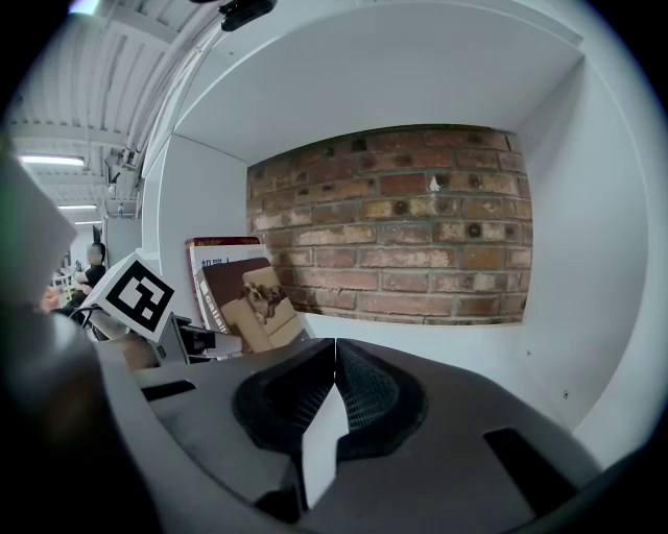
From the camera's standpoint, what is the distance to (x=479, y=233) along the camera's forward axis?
0.285 metres

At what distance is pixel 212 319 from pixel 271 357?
251 mm

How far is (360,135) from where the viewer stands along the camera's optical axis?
13.63 inches

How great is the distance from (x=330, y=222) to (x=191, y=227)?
1.072 ft

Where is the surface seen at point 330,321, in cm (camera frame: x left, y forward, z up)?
(1.2, 36.8, -14.1)

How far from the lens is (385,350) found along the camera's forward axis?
88 millimetres

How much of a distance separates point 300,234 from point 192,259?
0.279 m

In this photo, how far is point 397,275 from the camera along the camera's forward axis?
1.202ft

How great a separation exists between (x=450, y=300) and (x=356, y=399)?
0.363 m

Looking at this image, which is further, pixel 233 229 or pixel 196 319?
pixel 233 229

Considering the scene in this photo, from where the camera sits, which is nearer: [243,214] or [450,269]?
[450,269]

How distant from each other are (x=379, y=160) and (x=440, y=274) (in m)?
0.314

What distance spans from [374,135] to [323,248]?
333 mm

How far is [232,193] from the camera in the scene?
1.158 feet

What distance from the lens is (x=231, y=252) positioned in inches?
11.69

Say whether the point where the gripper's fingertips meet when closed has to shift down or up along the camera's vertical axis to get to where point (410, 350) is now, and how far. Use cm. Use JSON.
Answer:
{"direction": "down", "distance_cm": 13.1}

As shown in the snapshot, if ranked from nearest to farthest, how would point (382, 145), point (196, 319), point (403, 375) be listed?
point (403, 375) < point (196, 319) < point (382, 145)

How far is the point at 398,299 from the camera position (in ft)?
1.219

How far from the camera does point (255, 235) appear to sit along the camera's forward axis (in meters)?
0.508

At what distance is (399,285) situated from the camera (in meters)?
0.367

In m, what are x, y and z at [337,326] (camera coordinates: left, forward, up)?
(-0.005, 0.359, -0.151)

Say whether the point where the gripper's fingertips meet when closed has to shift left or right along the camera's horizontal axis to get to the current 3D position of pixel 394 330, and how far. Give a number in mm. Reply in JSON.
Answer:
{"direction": "right", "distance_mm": 133}

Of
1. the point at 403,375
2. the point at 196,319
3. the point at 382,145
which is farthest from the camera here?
the point at 382,145

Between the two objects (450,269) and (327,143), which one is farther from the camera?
(327,143)

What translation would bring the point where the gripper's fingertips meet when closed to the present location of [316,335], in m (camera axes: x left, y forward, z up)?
(0.039, 0.266, -0.127)

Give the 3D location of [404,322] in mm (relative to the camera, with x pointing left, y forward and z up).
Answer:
(-176, 371, -152)

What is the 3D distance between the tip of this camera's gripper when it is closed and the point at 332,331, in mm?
277
